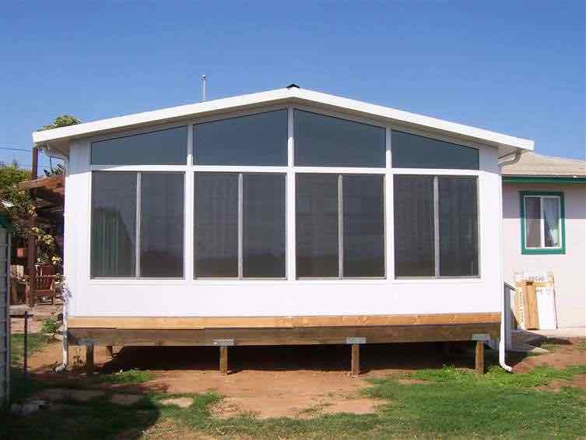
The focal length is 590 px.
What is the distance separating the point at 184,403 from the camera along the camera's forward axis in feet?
21.4

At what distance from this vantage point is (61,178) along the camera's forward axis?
35.4 feet

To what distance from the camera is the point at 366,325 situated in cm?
805

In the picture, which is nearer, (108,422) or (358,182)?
(108,422)

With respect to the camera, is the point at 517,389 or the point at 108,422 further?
the point at 517,389

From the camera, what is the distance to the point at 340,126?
26.8ft

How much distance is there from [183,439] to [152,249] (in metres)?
3.11

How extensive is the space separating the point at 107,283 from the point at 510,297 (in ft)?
25.1

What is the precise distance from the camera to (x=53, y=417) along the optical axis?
18.6 feet

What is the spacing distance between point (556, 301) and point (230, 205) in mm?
7334

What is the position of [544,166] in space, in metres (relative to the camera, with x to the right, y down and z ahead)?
(5.22, -1.12, 12.20)

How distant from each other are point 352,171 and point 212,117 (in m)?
2.05

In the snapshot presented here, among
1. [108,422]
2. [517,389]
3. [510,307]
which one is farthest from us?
[510,307]

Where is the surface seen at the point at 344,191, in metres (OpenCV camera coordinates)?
(0.71, -0.40, 8.12)

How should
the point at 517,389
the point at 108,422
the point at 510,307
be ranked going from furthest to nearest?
the point at 510,307, the point at 517,389, the point at 108,422

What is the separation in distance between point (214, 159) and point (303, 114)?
1.38 metres

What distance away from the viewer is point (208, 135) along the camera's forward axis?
795 centimetres

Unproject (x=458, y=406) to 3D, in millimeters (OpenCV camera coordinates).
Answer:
(1808, 2029, 6402)

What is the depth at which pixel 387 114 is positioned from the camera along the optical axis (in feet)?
26.0

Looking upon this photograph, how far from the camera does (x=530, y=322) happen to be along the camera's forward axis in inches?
456

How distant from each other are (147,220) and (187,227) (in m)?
0.53

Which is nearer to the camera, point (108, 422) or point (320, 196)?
point (108, 422)

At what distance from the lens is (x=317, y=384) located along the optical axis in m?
7.64
